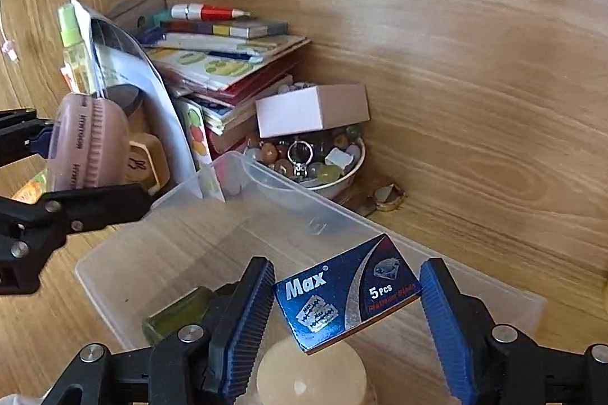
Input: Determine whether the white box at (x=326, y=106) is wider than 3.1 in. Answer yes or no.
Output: No.
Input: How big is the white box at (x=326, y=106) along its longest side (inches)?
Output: 3.8
